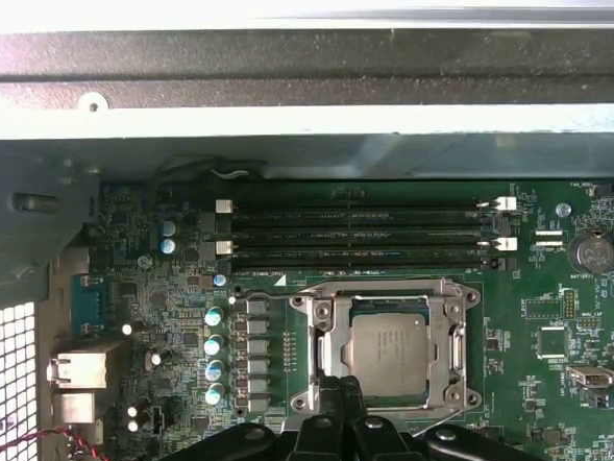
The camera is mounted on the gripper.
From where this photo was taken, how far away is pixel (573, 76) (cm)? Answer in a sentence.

The camera sees pixel (573, 76) at a depth of 7.3 cm.

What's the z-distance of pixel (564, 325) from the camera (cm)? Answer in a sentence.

The image puts pixel (564, 325) at a depth of 22.3 cm.

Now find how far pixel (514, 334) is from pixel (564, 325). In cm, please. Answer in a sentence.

The Euclidean distance from pixel (564, 325) to pixel (514, 334) measures 2.9 cm.

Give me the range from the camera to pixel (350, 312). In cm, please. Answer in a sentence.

The scene depth at pixel (350, 312) is 21.7 cm.

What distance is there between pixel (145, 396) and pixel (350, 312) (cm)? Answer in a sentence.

The distance of pixel (145, 396) from pixel (350, 312) is about 11.9 cm.

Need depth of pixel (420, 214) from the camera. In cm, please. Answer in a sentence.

From where the picture was taken, pixel (420, 214) is about 22.1 cm away.

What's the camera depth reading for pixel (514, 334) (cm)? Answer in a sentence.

The range from the camera to pixel (514, 334) is 22.2 cm.

